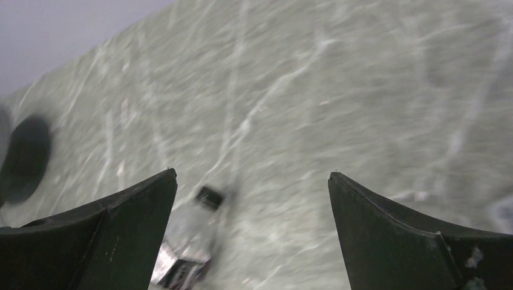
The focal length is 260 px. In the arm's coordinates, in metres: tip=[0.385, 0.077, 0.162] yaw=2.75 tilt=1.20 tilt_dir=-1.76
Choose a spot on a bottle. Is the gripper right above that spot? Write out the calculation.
Bottle: at (184, 257)
Where the gripper would land: (320, 196)
Gap right in the image ≈ -0.137 m
Gap up in the image ≈ -0.062 m
Image right, in the arm's axes = (cos(yaw), sin(yaw)) = (cos(2.75), sin(2.75)) = (-0.924, 0.382)
Image up, in the arm's axes = (-sin(yaw), cos(yaw)) = (-0.382, -0.924)
Move = gap right × image right + gap up × image up = -0.137 × (-0.924, 0.382) + (-0.062) × (-0.382, -0.924) = (0.150, 0.005) m
New position = tip + move = (0.385, 0.077) + (0.150, 0.005) = (0.535, 0.082) m
Distance to move = √(0.150² + 0.005²) = 0.150 m
Lined up (within 0.02 m)? 0.150 ≥ 0.02, so no
